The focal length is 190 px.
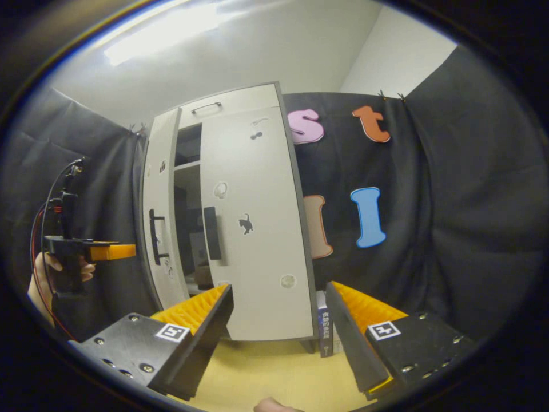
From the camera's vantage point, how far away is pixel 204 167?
19.93 inches

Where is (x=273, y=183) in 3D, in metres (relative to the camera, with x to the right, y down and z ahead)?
(-0.002, -0.066, 0.479)

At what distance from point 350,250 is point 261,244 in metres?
0.54

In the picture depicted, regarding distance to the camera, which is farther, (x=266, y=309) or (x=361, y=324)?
(x=266, y=309)

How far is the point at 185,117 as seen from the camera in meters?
0.55

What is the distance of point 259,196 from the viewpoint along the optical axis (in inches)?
18.76

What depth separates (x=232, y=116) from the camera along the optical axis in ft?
1.72

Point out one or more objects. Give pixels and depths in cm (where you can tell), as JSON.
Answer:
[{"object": "bare counter", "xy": [278, 372]}, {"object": "shoe cabinet", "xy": [233, 217], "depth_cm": 47.3}]

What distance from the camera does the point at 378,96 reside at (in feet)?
2.68

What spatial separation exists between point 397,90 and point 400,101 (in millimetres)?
205

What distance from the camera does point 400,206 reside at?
77.4cm

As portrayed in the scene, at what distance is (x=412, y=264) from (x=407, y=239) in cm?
18.1

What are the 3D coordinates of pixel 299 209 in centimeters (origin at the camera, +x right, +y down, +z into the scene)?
(6.5, 1.1, 46.5)

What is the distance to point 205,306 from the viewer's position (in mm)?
99

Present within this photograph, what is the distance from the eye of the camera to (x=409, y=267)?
75.8 centimetres

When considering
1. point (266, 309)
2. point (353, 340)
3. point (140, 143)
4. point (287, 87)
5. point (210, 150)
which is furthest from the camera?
point (287, 87)

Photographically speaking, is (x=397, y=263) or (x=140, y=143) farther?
(x=140, y=143)

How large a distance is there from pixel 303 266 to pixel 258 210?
0.20 meters
